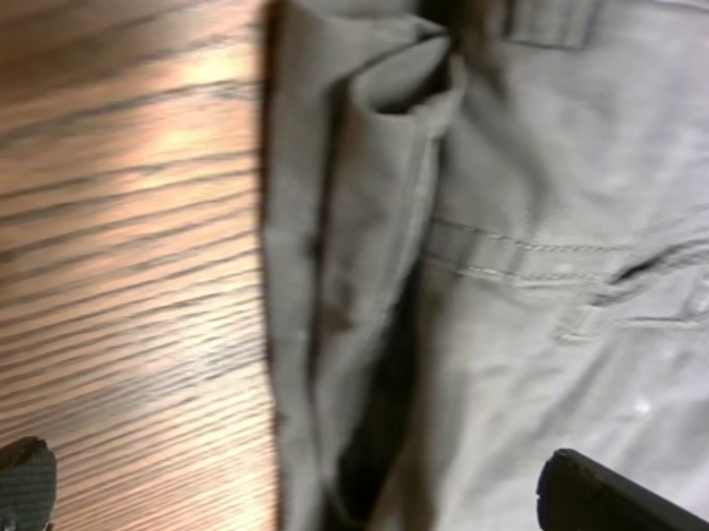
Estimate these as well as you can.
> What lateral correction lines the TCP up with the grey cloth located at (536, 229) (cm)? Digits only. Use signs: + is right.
+7.0
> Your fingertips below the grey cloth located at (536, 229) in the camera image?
yes
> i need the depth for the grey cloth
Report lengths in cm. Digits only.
15.0
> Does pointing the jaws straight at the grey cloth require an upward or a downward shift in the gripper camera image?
up
